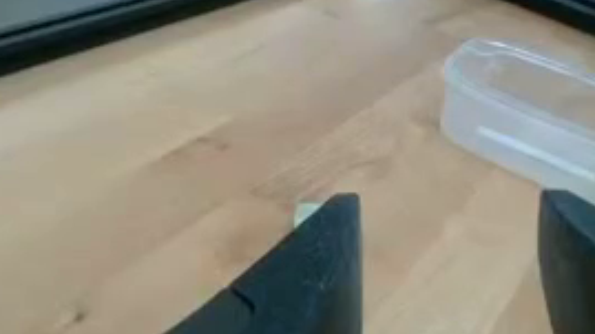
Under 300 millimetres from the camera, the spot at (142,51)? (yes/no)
No

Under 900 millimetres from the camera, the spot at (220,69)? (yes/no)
Yes

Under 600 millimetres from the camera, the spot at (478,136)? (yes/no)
Yes

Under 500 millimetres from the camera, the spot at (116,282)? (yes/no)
Yes

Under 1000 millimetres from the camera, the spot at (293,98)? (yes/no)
Yes

